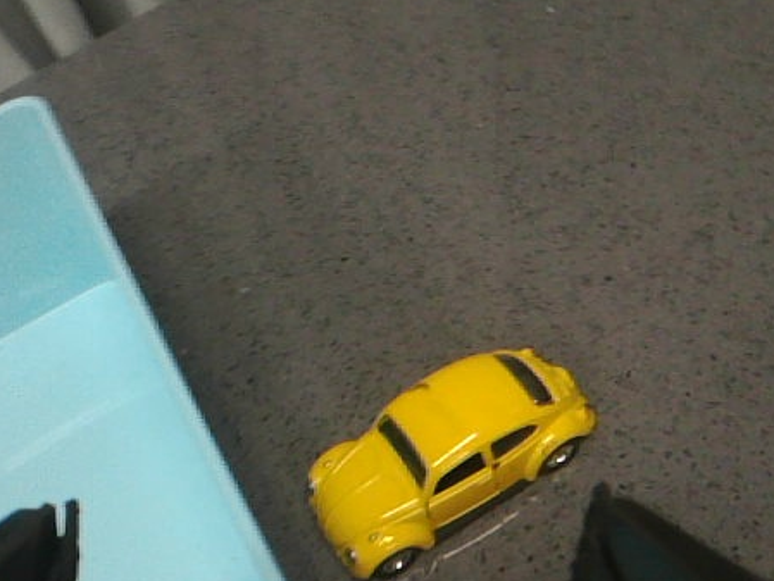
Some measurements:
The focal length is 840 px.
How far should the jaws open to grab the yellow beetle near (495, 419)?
approx. 47 millimetres

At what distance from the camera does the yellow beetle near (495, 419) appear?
approx. 285 millimetres

